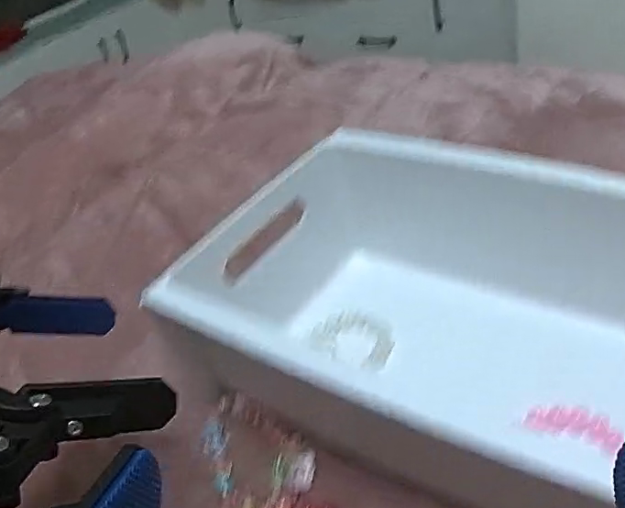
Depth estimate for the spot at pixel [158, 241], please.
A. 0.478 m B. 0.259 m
A. 0.478 m

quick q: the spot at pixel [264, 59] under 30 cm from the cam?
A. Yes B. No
B. No

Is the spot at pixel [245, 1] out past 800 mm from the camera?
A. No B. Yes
B. Yes

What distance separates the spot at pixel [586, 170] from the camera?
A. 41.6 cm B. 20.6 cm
A. 41.6 cm

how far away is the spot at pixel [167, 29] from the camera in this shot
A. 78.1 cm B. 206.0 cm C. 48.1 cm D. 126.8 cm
B. 206.0 cm

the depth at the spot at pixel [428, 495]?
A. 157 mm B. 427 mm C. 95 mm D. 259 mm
D. 259 mm

